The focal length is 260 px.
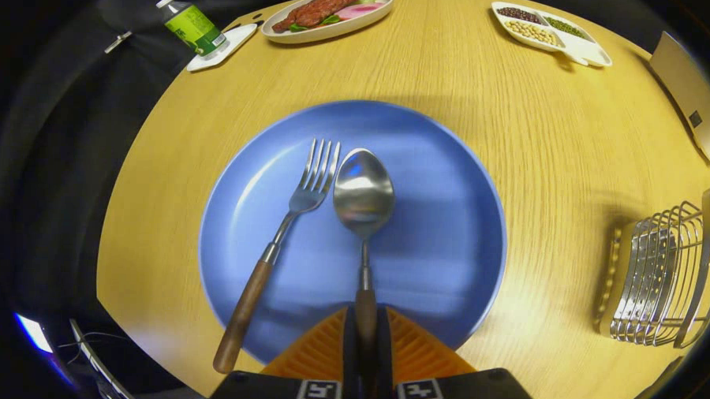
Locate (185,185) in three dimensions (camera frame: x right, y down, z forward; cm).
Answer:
(-18.7, -2.0, 24.2)

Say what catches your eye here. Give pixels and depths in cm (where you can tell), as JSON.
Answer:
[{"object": "spoon", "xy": [364, 214], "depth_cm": 16.4}, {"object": "counter", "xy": [568, 139], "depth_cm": 15.4}, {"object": "small white tray", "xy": [224, 51], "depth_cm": 33.7}, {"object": "plate", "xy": [443, 234], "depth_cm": 15.1}, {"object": "divided white dish", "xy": [552, 33]}, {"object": "green label", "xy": [193, 24]}]

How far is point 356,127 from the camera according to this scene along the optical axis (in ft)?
0.61

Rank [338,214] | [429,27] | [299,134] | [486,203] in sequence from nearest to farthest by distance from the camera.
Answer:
[486,203] < [338,214] < [299,134] < [429,27]

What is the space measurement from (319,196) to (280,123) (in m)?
0.07

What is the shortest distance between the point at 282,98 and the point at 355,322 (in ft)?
0.80

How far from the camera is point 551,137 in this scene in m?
0.16

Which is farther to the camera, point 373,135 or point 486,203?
point 373,135

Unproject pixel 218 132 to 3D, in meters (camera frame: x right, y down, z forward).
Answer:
(-0.156, -0.089, 0.256)

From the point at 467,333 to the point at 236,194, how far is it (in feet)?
0.64

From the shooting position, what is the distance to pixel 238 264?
7.04 inches

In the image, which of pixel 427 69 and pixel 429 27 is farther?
pixel 429 27

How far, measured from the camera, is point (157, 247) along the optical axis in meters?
0.23

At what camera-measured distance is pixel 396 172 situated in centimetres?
17.5

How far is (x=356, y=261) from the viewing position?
16.2cm

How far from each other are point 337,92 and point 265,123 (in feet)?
0.26

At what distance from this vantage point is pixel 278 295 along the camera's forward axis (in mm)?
166

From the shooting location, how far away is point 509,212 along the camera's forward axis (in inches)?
5.95
